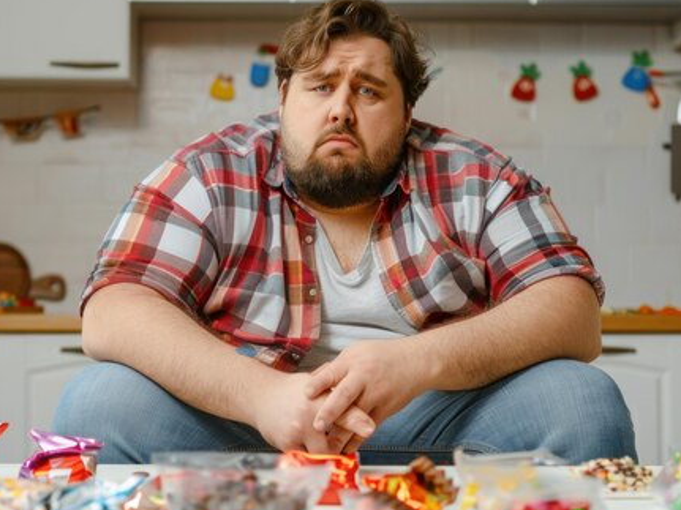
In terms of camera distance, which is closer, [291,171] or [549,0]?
[291,171]

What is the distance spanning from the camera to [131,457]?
6.10ft

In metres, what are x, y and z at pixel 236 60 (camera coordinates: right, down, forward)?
(-0.30, -0.56, 3.80)

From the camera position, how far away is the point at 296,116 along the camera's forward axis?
88.4 inches

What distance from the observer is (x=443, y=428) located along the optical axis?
204cm

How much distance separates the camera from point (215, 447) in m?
1.95

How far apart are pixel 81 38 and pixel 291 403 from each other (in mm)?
2108

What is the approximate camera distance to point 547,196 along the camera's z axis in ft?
7.45

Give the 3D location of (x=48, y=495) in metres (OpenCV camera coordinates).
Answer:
(-0.26, 0.21, 1.18)

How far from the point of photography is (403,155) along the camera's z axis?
7.59ft

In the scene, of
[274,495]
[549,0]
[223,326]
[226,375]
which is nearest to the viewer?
[274,495]

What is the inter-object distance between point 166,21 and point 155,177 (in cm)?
169

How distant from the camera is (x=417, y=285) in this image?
2186 mm

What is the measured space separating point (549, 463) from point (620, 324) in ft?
6.20

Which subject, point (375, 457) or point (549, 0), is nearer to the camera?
point (375, 457)

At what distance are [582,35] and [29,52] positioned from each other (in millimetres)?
1569

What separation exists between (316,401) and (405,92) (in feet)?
2.80

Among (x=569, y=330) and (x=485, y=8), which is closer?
(x=569, y=330)

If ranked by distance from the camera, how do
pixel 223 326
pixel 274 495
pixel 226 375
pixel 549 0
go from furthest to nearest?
1. pixel 549 0
2. pixel 223 326
3. pixel 226 375
4. pixel 274 495

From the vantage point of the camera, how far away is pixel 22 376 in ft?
10.8

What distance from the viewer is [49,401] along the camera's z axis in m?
3.27

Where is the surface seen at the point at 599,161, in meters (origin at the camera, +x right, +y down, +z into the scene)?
(0.75, -0.27, 3.82)

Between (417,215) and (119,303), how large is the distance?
550mm
